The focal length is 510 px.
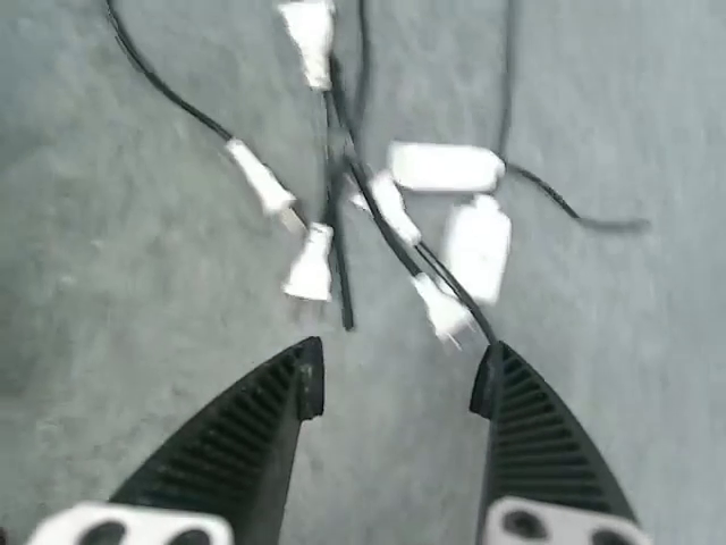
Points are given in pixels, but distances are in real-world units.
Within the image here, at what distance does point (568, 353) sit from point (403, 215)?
14.9 centimetres

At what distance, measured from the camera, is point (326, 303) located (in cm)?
28.2

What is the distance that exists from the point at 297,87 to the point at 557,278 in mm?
194

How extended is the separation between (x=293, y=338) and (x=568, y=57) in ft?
0.747

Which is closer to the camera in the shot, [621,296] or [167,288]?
[167,288]

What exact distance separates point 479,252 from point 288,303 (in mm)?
111

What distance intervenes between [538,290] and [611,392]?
0.098 m

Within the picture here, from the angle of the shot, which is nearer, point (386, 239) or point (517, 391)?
point (517, 391)

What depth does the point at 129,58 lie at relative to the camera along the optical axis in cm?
23.5

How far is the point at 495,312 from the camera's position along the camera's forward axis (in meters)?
0.314

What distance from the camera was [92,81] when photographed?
232 millimetres

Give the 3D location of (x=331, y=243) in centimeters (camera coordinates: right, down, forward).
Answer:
(-2.3, -1.6, 27.7)

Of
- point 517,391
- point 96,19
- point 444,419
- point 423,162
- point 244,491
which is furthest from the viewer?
point 444,419

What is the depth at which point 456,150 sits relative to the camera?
0.950 feet

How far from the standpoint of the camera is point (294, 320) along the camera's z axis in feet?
0.913

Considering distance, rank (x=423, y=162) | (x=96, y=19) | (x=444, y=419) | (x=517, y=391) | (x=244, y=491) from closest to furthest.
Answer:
(x=244, y=491) < (x=517, y=391) < (x=96, y=19) < (x=423, y=162) < (x=444, y=419)

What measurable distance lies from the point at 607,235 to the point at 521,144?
86mm

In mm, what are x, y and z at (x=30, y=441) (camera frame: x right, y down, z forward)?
(-170, 83, 252)

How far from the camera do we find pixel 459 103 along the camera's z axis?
0.286 metres

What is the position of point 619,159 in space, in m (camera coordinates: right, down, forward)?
(0.154, -0.071, 0.323)

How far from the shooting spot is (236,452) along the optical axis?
0.093m

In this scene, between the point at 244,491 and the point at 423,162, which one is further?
the point at 423,162

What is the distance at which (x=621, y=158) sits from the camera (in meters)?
0.323
